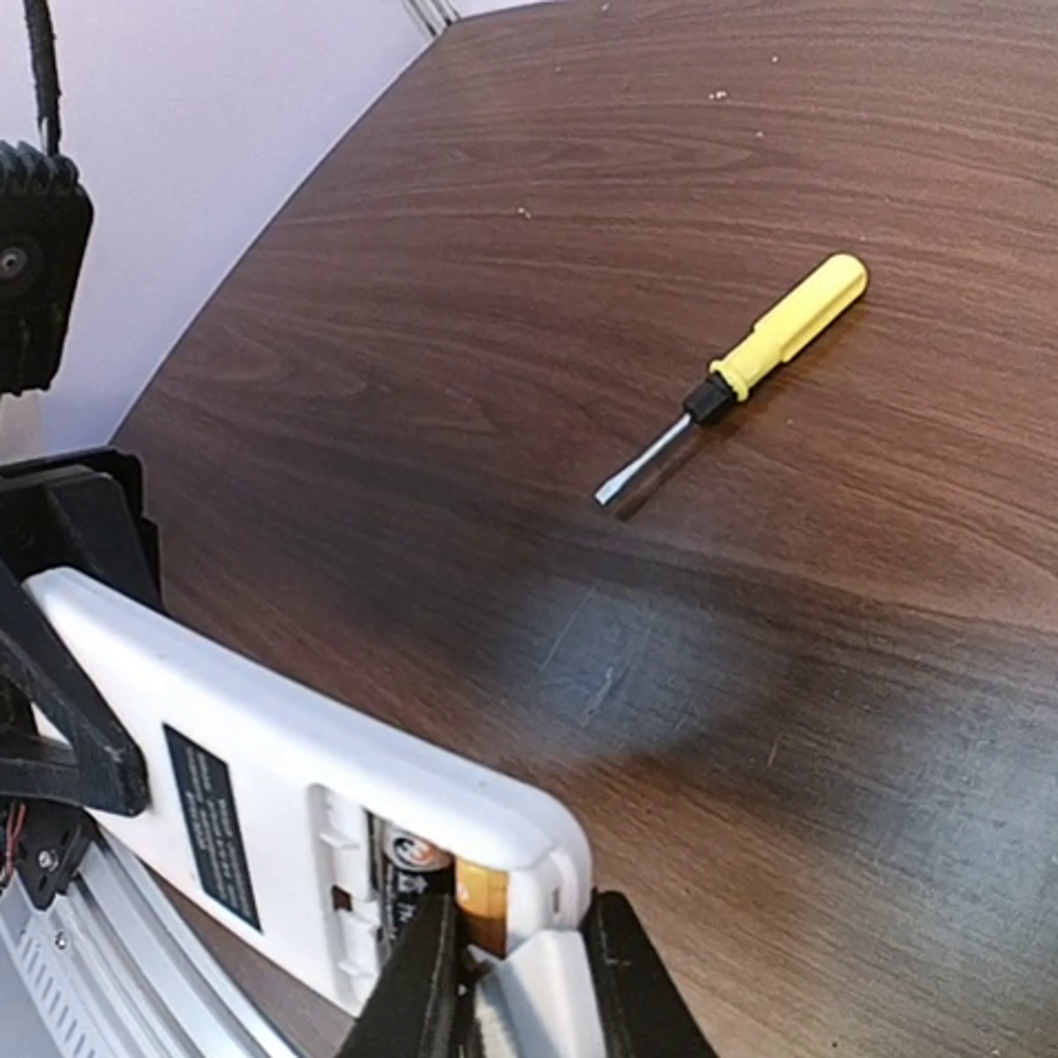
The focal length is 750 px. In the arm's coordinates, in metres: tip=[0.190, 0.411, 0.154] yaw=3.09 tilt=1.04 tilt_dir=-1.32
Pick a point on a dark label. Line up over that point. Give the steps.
Dark label: pixel (205, 790)
Spot straight below the gripper: (742, 922)
Offset right in the image: about -0.043 m
Offset up in the image: about 0.019 m
Image right, in the arm's axes = (cos(yaw), sin(yaw)) = (cos(3.09), sin(3.09)) = (-0.999, 0.052)
Image up, in the arm's axes = (-sin(yaw), cos(yaw)) = (-0.052, -0.999)
Move = offset right * image right + offset up * image up = -0.043 * (-0.999, 0.052) + 0.019 * (-0.052, -0.999) = (0.042, -0.021) m
New position = tip + move = (0.190, 0.411) + (0.042, -0.021) = (0.232, 0.390) m
Length of the move = sqrt(0.042^2 + (-0.021)^2) = 0.047 m
Lined up to begin with (within 0.02 m)? 0.047 >= 0.02, so no
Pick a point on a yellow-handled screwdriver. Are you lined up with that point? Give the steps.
Yellow-handled screwdriver: pixel (812, 307)
Spot straight below the gripper: (742, 922)
Offset right in the image: about 0.068 m
Offset up in the image: about 0.213 m
Image right, in the arm's axes = (cos(yaw), sin(yaw)) = (cos(3.09), sin(3.09)) = (-0.999, 0.052)
Image up, in the arm's axes = (-sin(yaw), cos(yaw)) = (-0.052, -0.999)
Move = offset right * image right + offset up * image up = 0.068 * (-0.999, 0.052) + 0.213 * (-0.052, -0.999) = (-0.079, -0.209) m
New position = tip + move = (0.190, 0.411) + (-0.079, -0.209) = (0.111, 0.202) m
Length of the move = sqrt((-0.079)^2 + (-0.209)^2) = 0.223 m
Lined up (within 0.02 m)? 0.223 >= 0.02, so no
